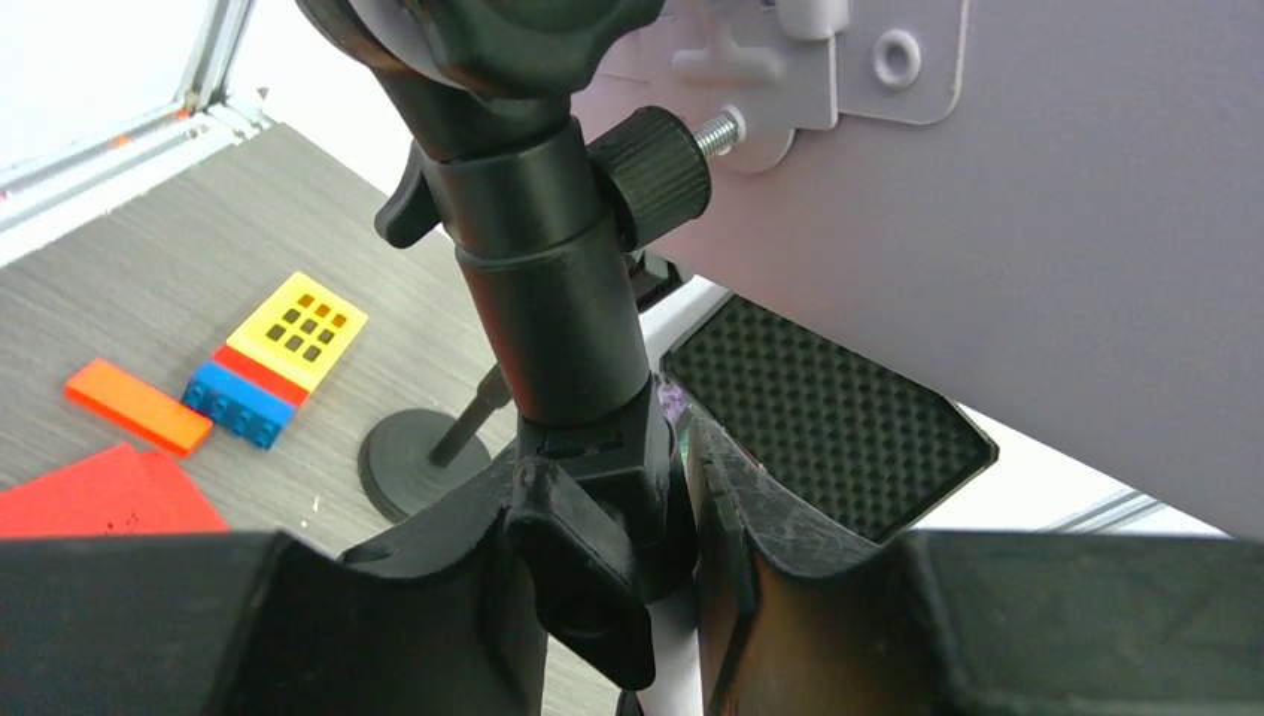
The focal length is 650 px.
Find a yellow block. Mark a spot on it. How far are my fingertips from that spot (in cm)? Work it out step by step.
Where the fingertips would meet: at (617, 439), depth ≈ 14.9 cm
Yellow block: at (295, 334), depth ≈ 47.7 cm
Forward = object depth − fingertip depth = 47.7 − 14.9 = 32.8 cm
Right of the fingertips ≈ -24.7 cm
Down from the fingertips ≈ -3.7 cm
Distance = √(forward² + right² + down²) = √(32.8² + (-24.7)² + (-3.7)²) = 41.2 cm
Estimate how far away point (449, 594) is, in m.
0.06
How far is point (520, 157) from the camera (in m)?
0.09
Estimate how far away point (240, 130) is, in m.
0.63
